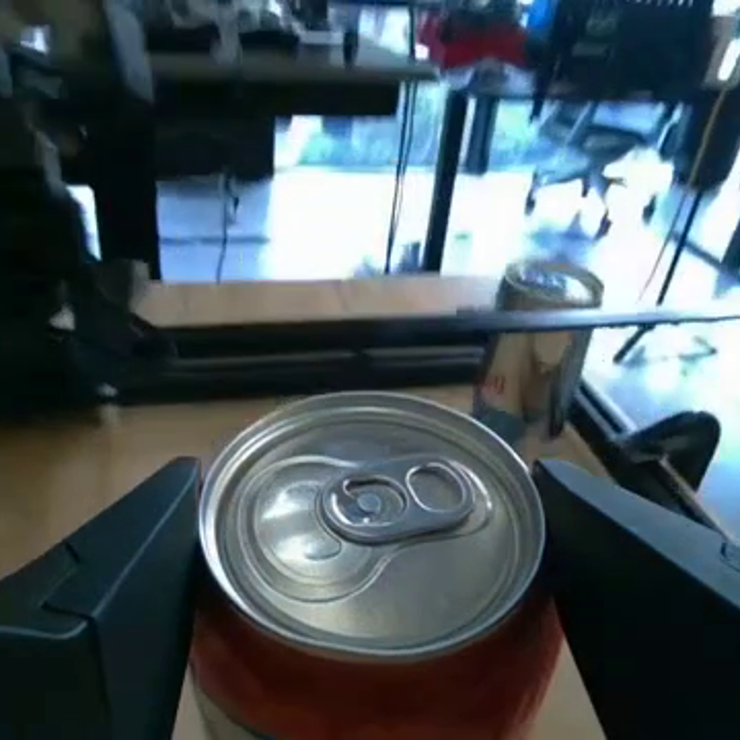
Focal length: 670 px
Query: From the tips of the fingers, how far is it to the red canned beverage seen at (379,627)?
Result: 1 inch away.
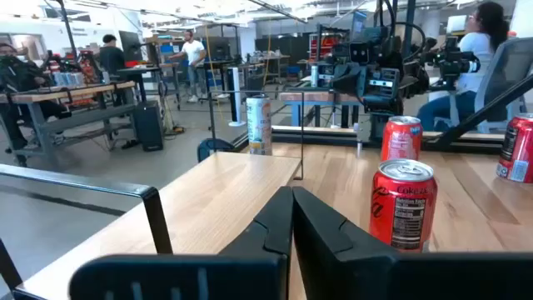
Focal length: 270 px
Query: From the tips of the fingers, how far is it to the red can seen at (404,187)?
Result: 8 inches away.
